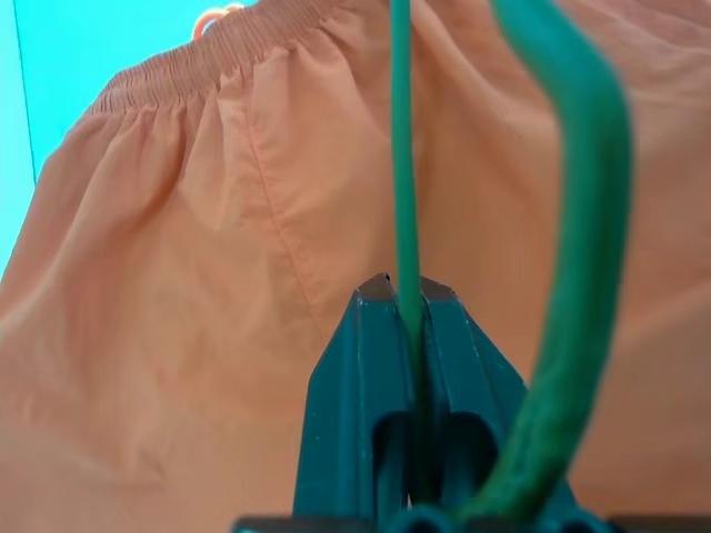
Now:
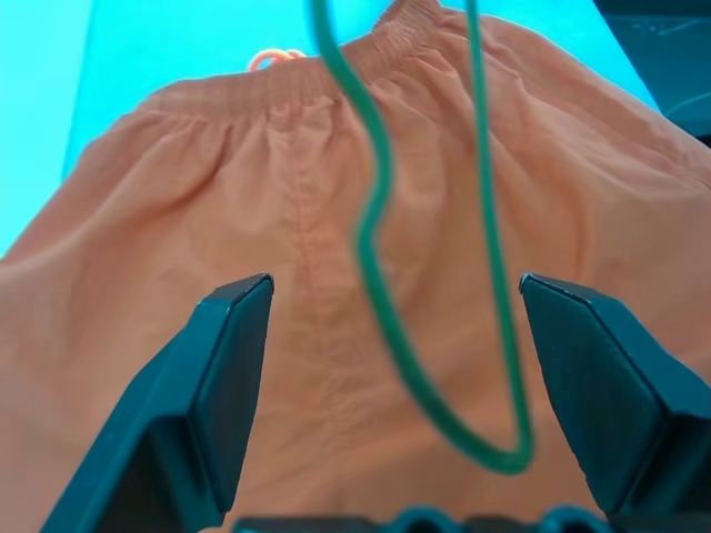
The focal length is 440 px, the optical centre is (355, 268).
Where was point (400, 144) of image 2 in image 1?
[372, 83]
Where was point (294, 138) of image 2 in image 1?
[249, 104]
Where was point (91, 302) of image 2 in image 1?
[85, 339]
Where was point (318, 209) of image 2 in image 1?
[293, 184]
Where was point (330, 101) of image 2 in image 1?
[283, 51]
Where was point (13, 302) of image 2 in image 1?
[10, 357]
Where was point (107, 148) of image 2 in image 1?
[59, 169]
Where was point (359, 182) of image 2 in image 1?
[333, 141]
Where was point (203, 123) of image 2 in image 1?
[152, 113]
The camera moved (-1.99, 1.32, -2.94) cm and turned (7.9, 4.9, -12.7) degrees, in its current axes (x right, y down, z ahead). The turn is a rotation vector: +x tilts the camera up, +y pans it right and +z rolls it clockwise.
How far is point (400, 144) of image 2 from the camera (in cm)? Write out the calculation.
Same point in image 1: (372, 83)
Lens distortion: small
Corrected for the turn = (372, 83) rotated by (-7.9, -4.9, 12.7) degrees = (367, 155)
Parallax in x = 367 - 400 = -33 px
Pixels from centre = 367 - 355 = 12 px
Depth = (focal length × move right - pixels from centre × move ahead) / parallax = (440 × (-1.99) - 12 × (-2.94)) / (-33) = (-875.6 - (-35.28)) / (-33) = -840.32 / (-33) = 25.5 cm
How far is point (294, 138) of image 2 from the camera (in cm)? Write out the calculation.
Same point in image 1: (249, 104)
Lens distortion: small
Corrected for the turn = (249, 104) rotated by (-7.9, -4.9, 12.7) degrees = (246, 145)
Parallax in x = 246 - 294 = -48 px
Pixels from centre = 246 - 355 = -109 px
Depth = (focal length × move right - pixels from centre × move ahead) / parallax = (440 × (-1.99) - (-109) × (-2.94)) / (-48) = (-875.6 - 320.46) / (-48) = -1196.06 / (-48) = 24.9 cm
